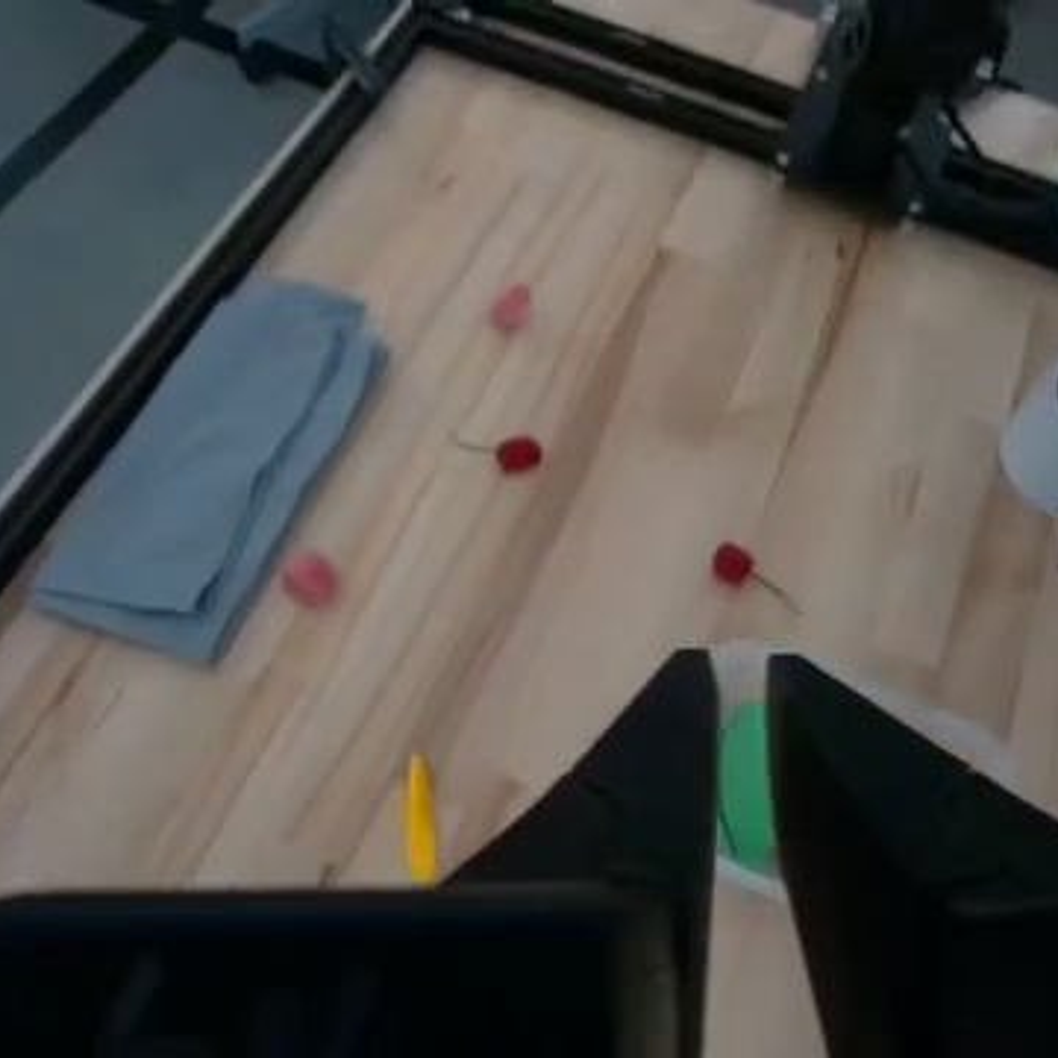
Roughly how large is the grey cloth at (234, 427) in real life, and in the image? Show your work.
Real span ~ 24.9 cm
Edge pixels: (118, 634), (313, 288)
Apparent span = sqrt((313 - 118)**2 + (634 - 288)**2) = 397 px
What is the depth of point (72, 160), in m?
1.768
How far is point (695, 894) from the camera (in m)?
0.066
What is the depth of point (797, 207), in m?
0.742
